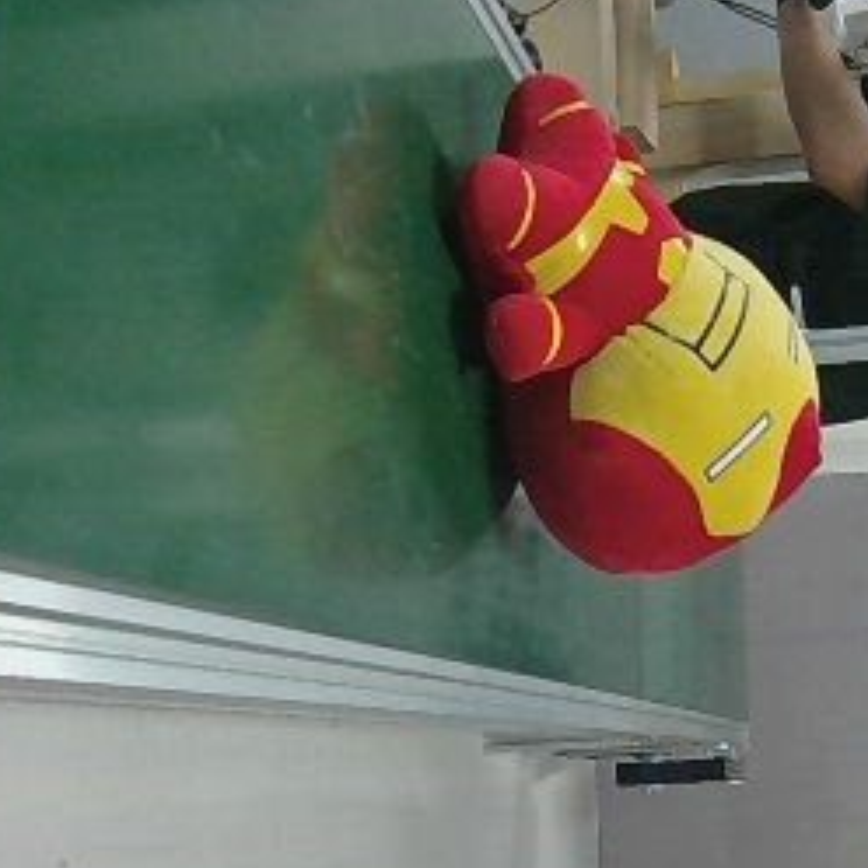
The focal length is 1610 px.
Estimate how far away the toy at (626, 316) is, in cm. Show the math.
Physical size: about 10.3 cm
Edges: (509, 432), (706, 239)
Size in pixels = sqrt((706 - 509)^2 + (432 - 239)^2) = 276 px
Depth = focal length * physical size / size in pixels = 1610 * 10.3 / 276 = 60.1 cm
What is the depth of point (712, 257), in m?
0.605
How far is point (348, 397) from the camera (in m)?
0.448
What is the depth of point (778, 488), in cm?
64.4
